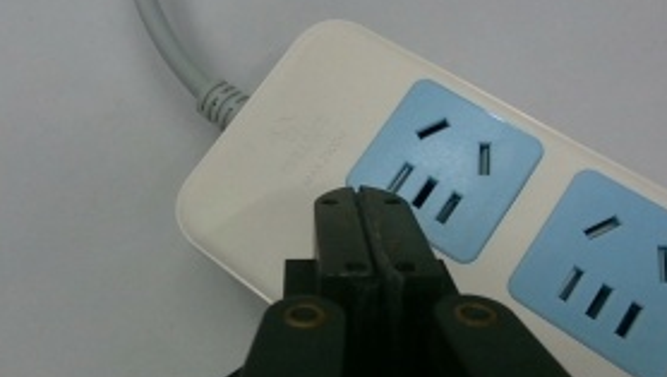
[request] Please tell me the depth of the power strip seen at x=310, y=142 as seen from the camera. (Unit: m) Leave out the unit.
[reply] 0.128
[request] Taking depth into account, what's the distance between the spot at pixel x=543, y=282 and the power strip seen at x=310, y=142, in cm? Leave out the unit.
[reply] 6.1
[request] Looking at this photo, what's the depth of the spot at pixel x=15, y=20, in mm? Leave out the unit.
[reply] 188
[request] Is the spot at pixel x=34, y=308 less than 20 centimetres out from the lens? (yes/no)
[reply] yes
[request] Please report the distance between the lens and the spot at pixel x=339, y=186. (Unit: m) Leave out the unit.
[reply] 0.124
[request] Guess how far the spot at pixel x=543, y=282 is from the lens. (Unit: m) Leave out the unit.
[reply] 0.111
